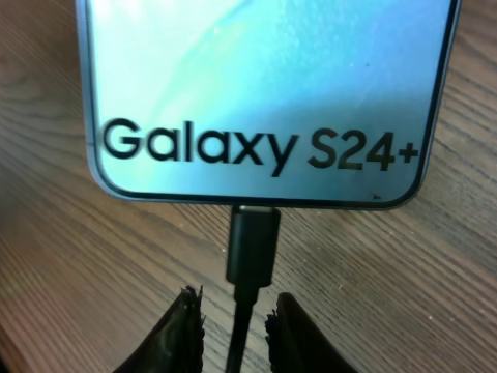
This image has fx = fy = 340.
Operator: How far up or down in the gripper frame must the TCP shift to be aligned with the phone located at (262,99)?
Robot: up by 0.061 m
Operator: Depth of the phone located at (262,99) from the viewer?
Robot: ~0.056 m
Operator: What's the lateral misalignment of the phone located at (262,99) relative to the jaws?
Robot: right by 0.003 m
